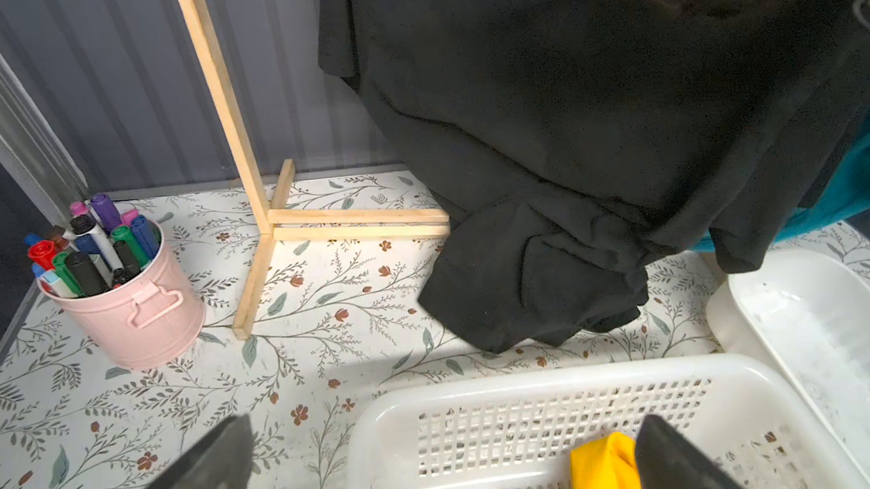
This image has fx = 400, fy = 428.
I'd like to know the vertical offset, gripper frame, from my fingers' line to the white basket at pixel [457, 450]. Reply in plain English. -> The up/down move of the end effector in its own frame that lines it up with the white basket at pixel [457, 450] is 0.212 m down.
What's the approach-axis offset to the white basket at pixel [457, 450] from the fingertips? Reply in plain English. -> Projected onto the approach axis, the distance from the fingertips to the white basket at pixel [457, 450] comes to 0.138 m.
Tell me which way, left or right, the TCP should go for the white basket at pixel [457, 450]. Reply in plain English. -> Aligning the TCP with the white basket at pixel [457, 450] requires a shift to the right.
